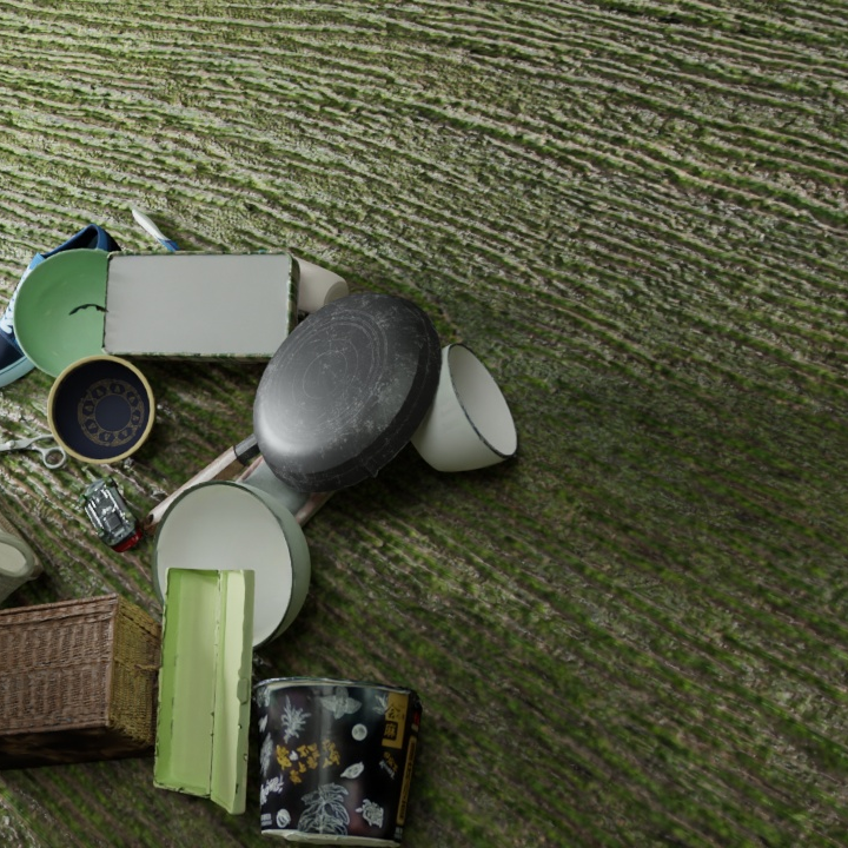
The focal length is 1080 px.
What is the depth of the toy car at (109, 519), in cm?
108.4
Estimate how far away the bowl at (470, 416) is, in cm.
97.1
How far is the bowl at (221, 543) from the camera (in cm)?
95.8
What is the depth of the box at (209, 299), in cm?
112.6
